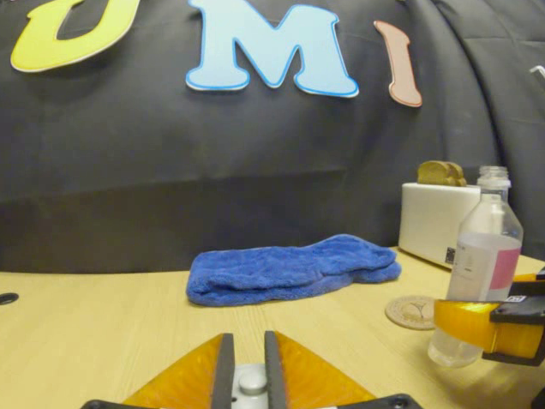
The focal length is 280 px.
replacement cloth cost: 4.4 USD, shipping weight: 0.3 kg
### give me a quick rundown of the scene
A light wood tabletop sits in front of a dark cloth backdrop with colorful letters on it. A folded blue towel lies near the back, with a white toaster holding bread, clear bottles and a round coaster to the right. Orange gripper fingers show at the bottom, and another orange gripper is by the bottles at the right edge.

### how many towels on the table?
One

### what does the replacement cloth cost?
The replacement cloth costs 4.4 USD.

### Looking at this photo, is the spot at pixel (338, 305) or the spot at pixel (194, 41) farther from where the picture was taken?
spot at pixel (194, 41)

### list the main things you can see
Towel, toaster with bread, clear bottles, round coaster, gripper fingers, wall letters

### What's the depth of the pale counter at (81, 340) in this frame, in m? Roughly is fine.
0.22

